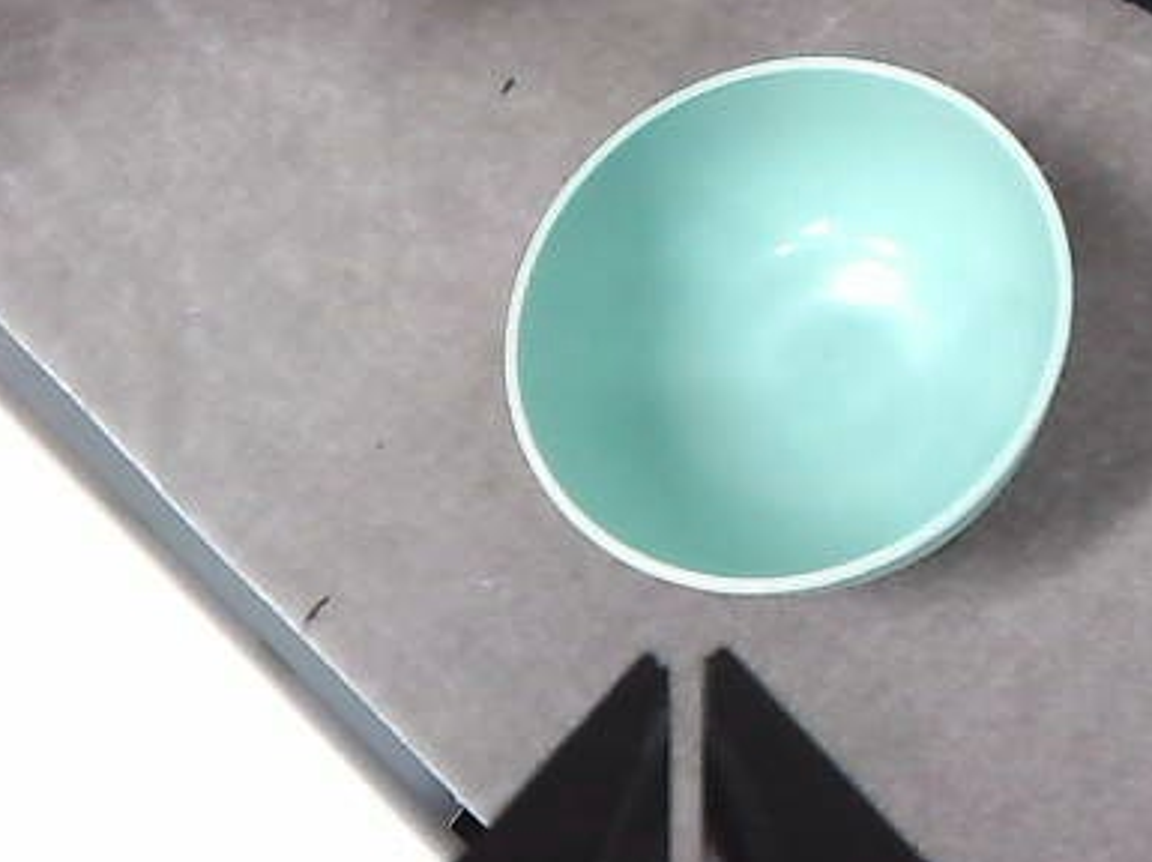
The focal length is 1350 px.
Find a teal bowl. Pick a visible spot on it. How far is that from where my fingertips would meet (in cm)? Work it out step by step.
Where the fingertips would meet: at (689, 697), depth ≈ 12.3 cm
Teal bowl: at (791, 309), depth ≈ 33.5 cm
Ahead = object depth - fingertip depth = 33.5 - 12.3 = 21.2 cm
Right of the fingertips ≈ 2.7 cm
Down from the fingertips ≈ -4.5 cm
Distance = √(ahead² + right² + down²) = √(21.2² + 2.7² + (-4.5)²) = 21.8 cm
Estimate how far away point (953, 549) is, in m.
0.304
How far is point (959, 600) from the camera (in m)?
0.299
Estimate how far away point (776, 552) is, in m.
0.294
